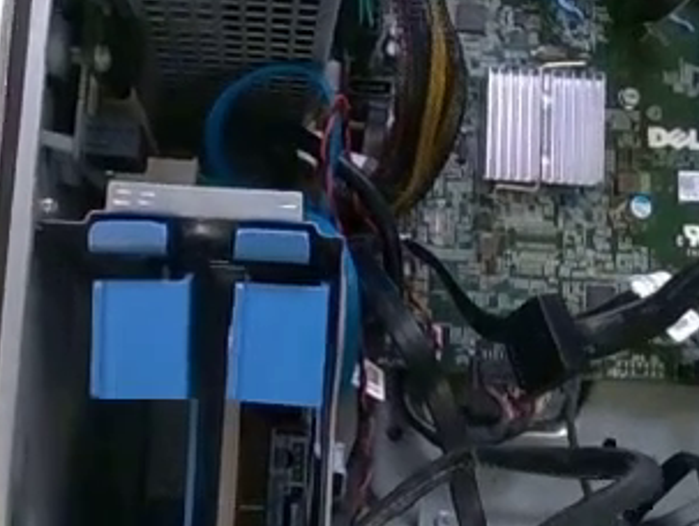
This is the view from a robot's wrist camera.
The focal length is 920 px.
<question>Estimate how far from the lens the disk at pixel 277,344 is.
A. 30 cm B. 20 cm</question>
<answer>B. 20 cm</answer>
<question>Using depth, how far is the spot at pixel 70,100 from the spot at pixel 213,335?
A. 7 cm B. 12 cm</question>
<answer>A. 7 cm</answer>
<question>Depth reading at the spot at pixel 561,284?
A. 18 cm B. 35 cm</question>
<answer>B. 35 cm</answer>
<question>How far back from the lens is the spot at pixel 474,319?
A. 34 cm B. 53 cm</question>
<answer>A. 34 cm</answer>
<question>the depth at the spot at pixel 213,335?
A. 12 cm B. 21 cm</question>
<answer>B. 21 cm</answer>
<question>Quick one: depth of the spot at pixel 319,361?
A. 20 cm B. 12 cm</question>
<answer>A. 20 cm</answer>
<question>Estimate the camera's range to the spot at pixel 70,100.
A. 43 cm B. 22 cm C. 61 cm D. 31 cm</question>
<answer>B. 22 cm</answer>
